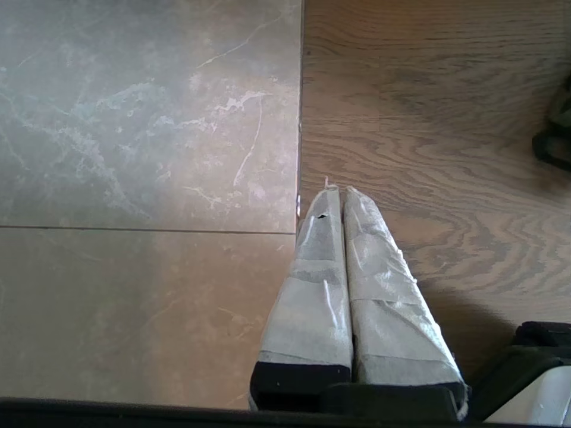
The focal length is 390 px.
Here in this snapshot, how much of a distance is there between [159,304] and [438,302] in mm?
441

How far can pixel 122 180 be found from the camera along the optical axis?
2.112ft

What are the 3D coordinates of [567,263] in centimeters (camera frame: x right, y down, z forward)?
(44.8, 7.9, 58.8)

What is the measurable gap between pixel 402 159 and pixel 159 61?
0.440 m

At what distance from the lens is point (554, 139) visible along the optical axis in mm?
607

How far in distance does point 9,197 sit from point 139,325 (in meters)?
0.308

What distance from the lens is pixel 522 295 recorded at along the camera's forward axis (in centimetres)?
58.8

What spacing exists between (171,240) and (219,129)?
0.198 m

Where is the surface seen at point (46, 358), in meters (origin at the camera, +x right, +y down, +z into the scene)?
(-0.381, 0.230, 0.626)

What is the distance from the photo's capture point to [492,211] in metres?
0.604

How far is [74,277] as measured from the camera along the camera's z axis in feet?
2.078

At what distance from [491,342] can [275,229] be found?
15.05 inches

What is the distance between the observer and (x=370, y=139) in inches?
24.81

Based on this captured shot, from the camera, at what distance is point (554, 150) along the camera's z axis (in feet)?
1.985

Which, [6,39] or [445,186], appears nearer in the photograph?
[445,186]

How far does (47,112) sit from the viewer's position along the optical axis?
66.7 centimetres

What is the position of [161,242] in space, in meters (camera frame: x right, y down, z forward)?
(-0.198, 0.046, 0.627)

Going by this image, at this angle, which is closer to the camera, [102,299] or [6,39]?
[102,299]

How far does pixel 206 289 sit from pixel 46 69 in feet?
1.526

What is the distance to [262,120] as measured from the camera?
25.36 inches

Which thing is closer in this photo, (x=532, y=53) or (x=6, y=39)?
(x=532, y=53)
